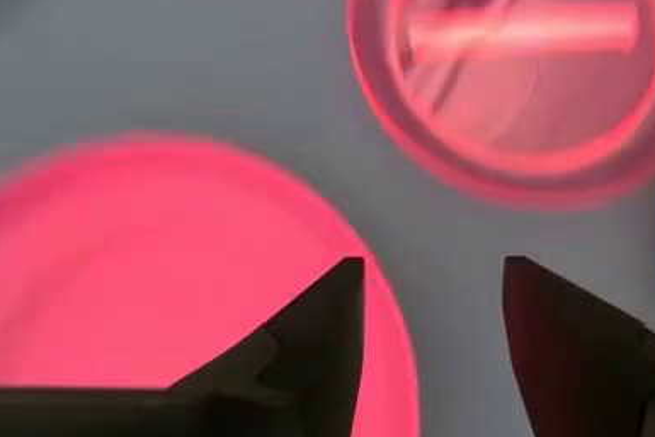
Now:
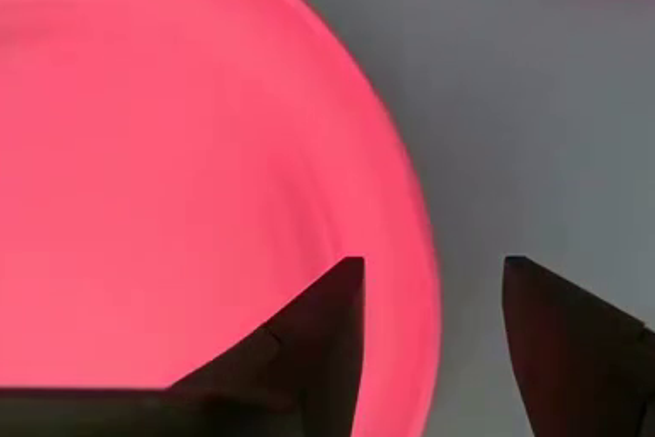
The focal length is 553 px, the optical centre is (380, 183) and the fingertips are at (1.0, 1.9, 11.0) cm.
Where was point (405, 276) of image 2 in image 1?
[394, 384]
